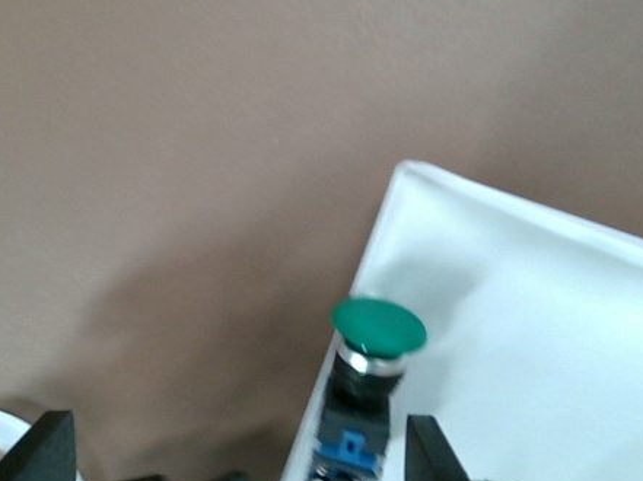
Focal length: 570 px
Is the green button higher or lower than the gripper's aim point in the wrist camera, and by what distance, in centimetres? Just the number. Positive means up.
Answer: 1.1
What's the distance to the green button from the camera position, in centimetres? Just the number.
Answer: 22.6
How far does the green button sit to either side of the jaws, in centimetres? Just the number. Use signs: + is left.
Answer: -4.9
